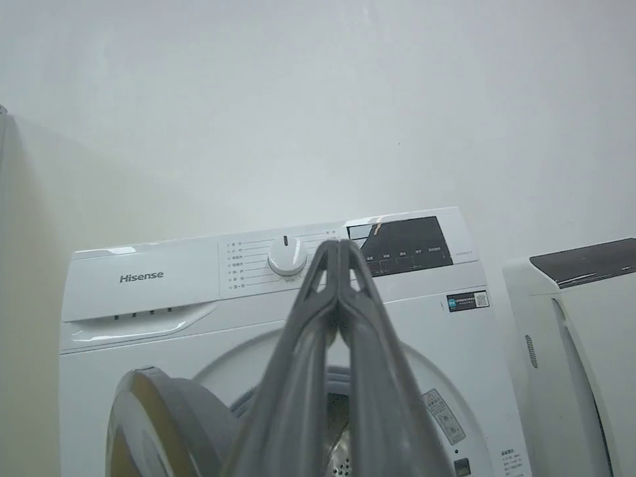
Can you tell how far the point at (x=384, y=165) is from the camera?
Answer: 42.0 in from the camera.
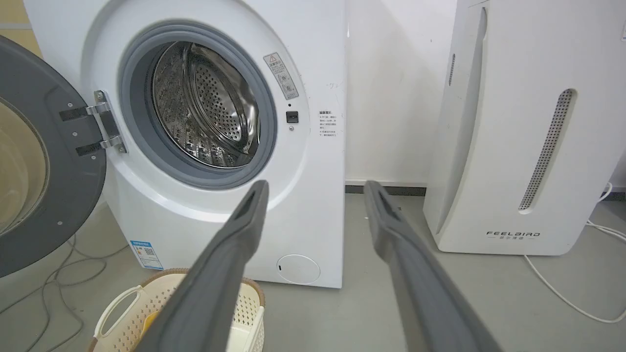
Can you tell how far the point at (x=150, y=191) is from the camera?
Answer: 22.9 in from the camera.
